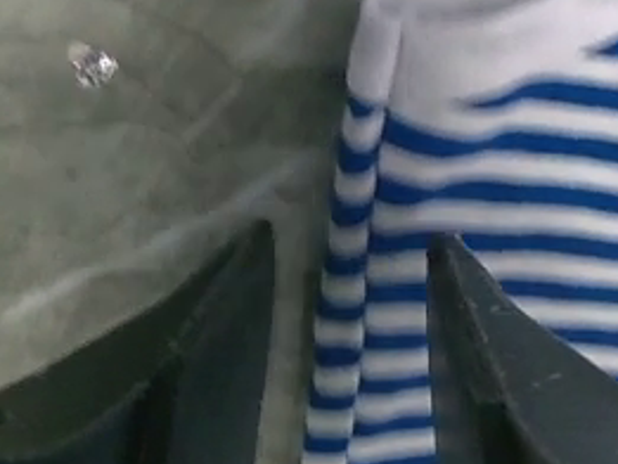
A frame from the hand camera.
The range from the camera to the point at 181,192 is 0.15 m.
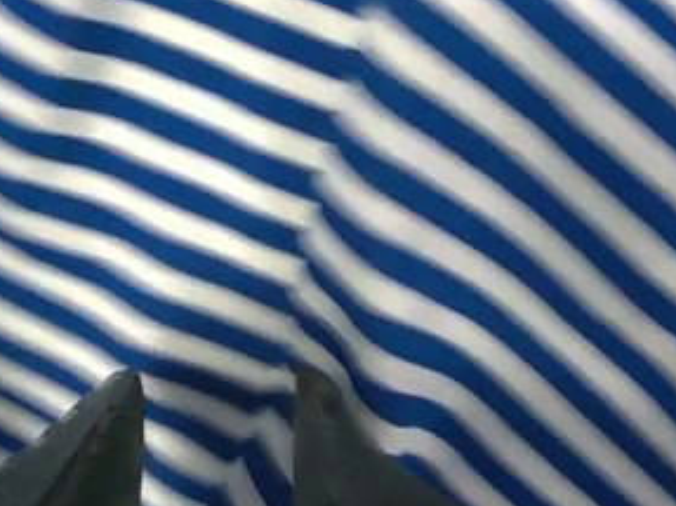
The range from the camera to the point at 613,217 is 0.13 m.
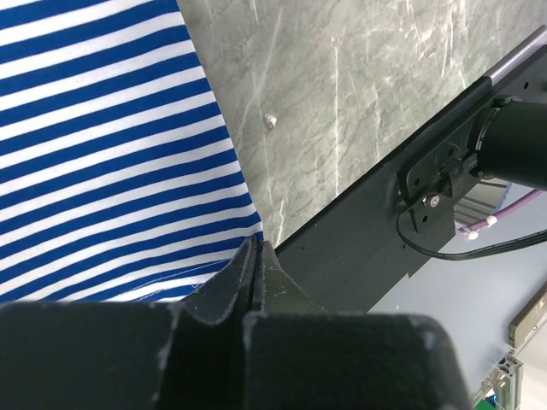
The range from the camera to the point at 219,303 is 0.08 m.
